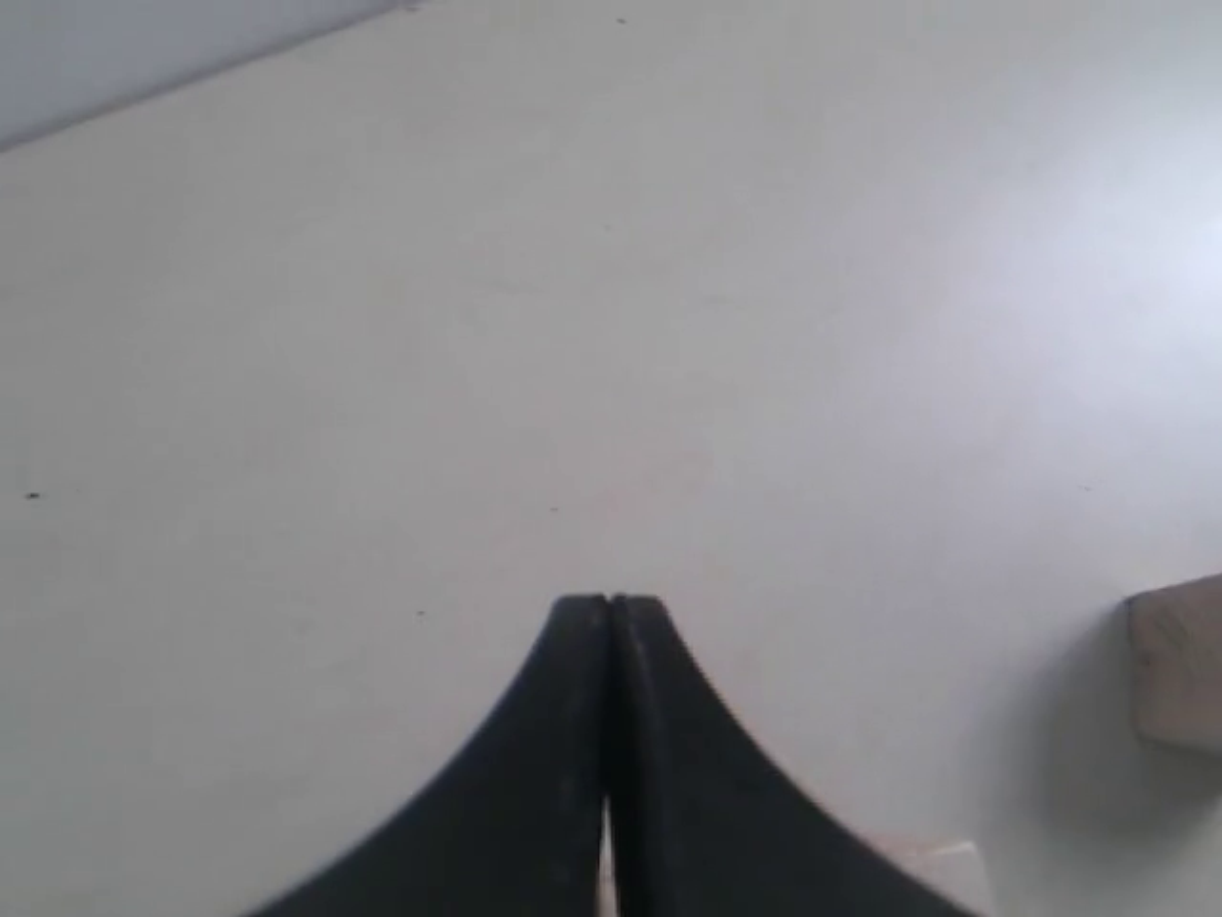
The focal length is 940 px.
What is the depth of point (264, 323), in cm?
22.6
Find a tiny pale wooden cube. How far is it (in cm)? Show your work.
Location: (1177, 619)
Opposite edges: (1175, 587), (1175, 744)
Apparent span = 744 - 587 = 157 px
Physical span ~ 4.0 cm
Depth = focal length * physical span / apparent span = 940 * 4.0 / 157 = 23.9 cm
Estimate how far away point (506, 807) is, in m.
0.072
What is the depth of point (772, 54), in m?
0.307
